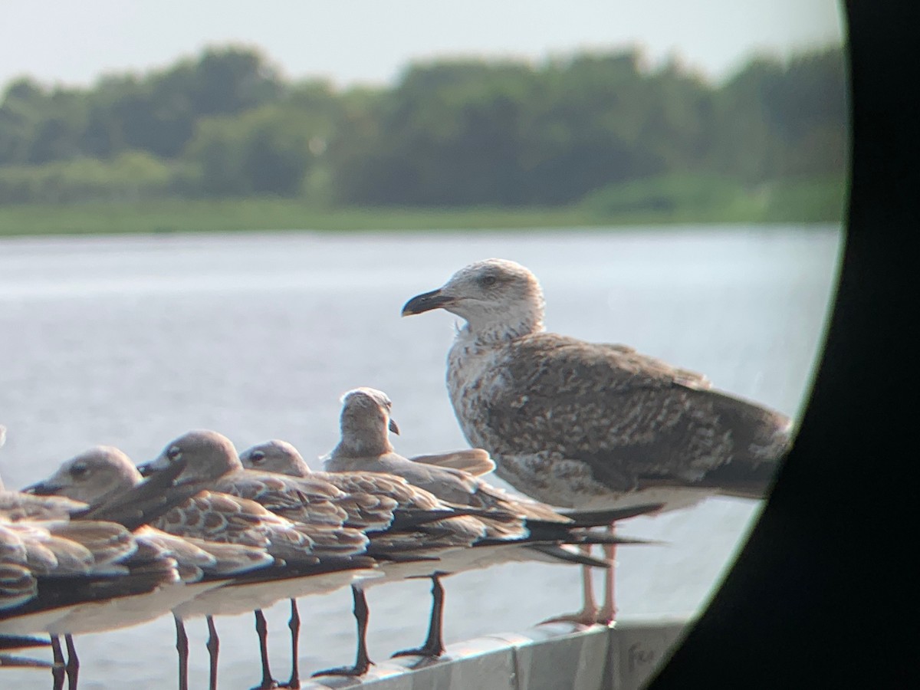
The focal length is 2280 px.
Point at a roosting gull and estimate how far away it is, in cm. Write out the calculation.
Location: (593, 410)
Endpoints: (402, 311), (763, 496)
Apparent size = sqrt((763 - 402)^2 + (496 - 311)^2) = 406 px
Physical size ≈ 47.0 cm
Distance = focal length * physical size / apparent size = 2280 * 47.0 / 406 = 263.9 cm
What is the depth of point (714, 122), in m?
2.757
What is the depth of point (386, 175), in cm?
263.4
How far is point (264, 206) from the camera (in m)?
2.582
